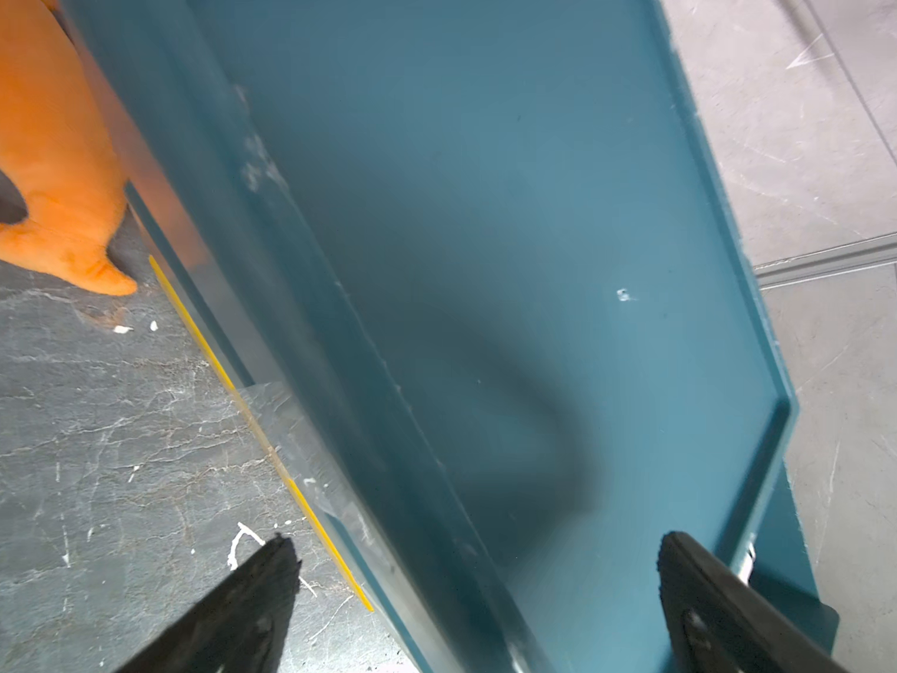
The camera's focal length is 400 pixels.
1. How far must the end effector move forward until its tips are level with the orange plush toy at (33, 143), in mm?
Roughly 140 mm ahead of the tips.
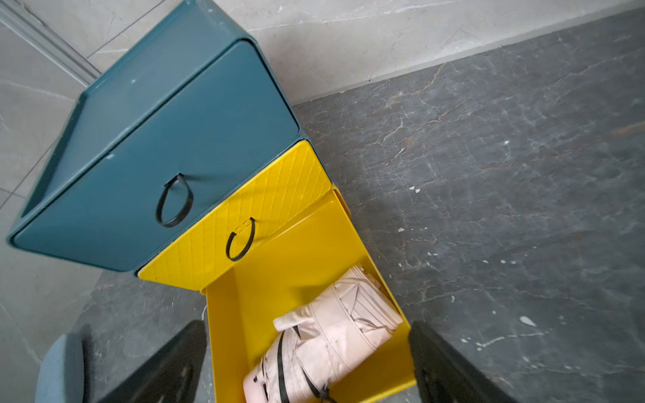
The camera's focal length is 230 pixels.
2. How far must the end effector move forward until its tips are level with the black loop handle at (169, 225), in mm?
Roughly 52 mm ahead of the tips.
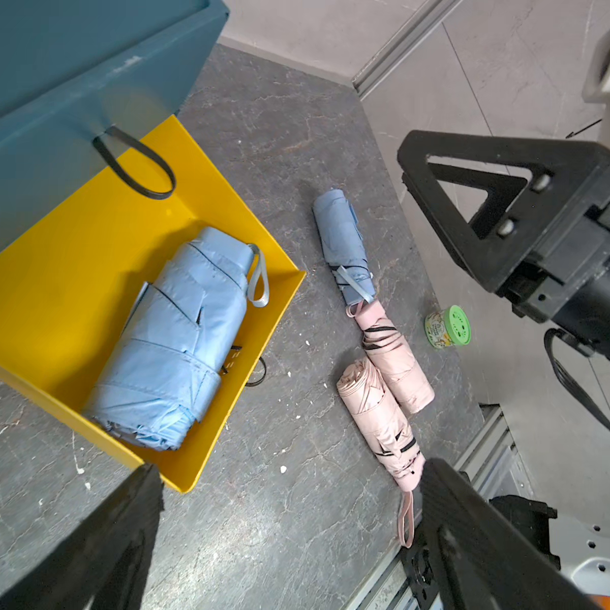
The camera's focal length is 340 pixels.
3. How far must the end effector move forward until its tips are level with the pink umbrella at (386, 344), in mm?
Roughly 350 mm ahead of the tips.
